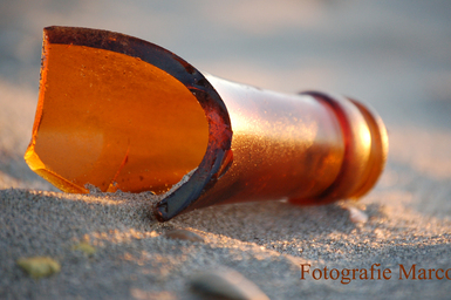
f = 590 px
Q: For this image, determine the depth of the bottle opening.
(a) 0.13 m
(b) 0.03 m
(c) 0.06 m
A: (a)
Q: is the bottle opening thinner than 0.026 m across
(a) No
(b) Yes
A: (a)
